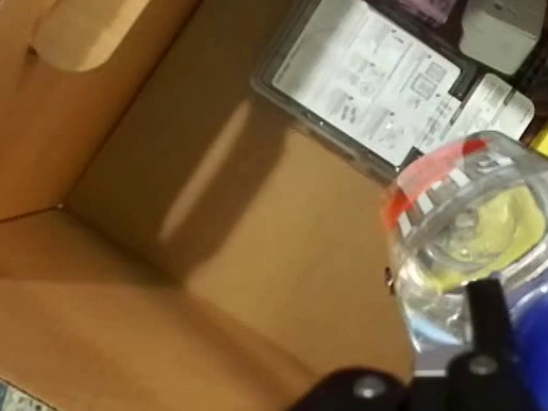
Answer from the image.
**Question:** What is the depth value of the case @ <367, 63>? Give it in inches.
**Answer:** 20.8 inches

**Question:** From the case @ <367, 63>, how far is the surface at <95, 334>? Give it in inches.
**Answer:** 9.8 inches

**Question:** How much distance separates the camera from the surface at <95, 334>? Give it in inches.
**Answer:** 16.2 inches

